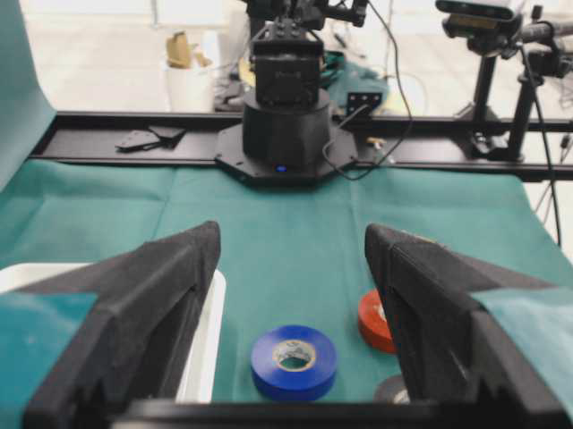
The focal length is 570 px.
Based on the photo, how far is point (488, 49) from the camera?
28.24 inches

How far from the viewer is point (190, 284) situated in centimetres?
13.7

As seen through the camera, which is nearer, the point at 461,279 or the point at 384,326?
the point at 461,279

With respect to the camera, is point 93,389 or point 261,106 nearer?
point 93,389

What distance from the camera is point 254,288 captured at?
59.0cm

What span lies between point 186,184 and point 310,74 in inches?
8.80

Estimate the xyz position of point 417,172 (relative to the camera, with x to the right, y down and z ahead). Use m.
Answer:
(0.197, -0.054, 0.800)

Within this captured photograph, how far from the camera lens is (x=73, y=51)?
379.6 centimetres

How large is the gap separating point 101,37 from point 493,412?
14.574ft

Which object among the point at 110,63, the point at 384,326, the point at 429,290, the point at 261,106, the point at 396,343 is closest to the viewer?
the point at 429,290

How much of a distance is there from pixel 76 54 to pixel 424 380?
402.3cm

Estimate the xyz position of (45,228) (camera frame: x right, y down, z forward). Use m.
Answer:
(-0.279, 0.021, 0.684)

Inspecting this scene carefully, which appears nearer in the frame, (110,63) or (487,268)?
(487,268)

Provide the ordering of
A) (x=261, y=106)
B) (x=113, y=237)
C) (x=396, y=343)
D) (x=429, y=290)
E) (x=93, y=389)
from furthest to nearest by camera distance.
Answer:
(x=261, y=106) → (x=113, y=237) → (x=396, y=343) → (x=429, y=290) → (x=93, y=389)

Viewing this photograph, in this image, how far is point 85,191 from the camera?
761 mm

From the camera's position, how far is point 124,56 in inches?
145.79

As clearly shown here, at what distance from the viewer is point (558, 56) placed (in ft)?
2.417

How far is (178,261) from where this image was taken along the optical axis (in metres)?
0.125

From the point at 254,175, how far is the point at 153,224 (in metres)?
0.155

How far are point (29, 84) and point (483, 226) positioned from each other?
67.7cm

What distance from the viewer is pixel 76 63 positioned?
357.4cm

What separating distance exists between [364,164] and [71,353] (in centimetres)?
75.3

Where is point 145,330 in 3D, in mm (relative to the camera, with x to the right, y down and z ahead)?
(-25, 22, 107)
